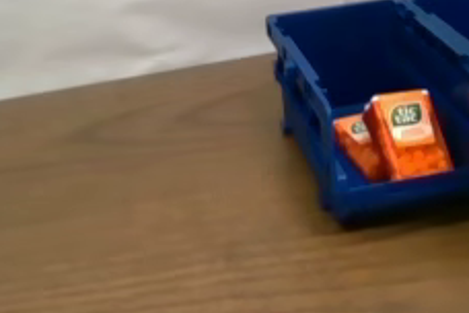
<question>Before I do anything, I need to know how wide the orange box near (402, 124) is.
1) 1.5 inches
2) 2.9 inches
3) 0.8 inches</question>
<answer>1</answer>
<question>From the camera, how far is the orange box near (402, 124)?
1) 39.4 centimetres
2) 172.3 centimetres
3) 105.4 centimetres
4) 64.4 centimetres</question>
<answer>1</answer>
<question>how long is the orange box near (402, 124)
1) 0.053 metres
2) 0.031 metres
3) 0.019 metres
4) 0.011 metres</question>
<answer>1</answer>
